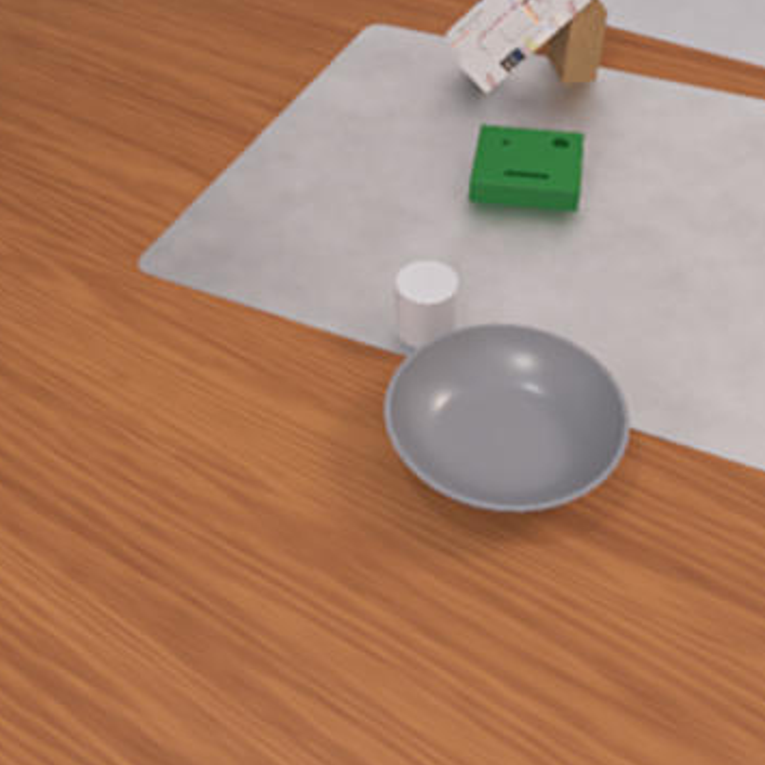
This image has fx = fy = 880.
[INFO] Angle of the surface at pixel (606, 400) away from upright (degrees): 33 degrees
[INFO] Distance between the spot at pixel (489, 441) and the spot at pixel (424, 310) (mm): 93 mm
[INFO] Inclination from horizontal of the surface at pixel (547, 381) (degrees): 38 degrees
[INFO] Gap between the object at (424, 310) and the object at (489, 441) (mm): 19 mm
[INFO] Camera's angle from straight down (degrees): 42 degrees
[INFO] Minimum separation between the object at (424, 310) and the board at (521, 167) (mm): 123 mm
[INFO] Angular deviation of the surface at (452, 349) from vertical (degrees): 32 degrees
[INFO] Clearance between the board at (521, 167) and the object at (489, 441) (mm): 165 mm
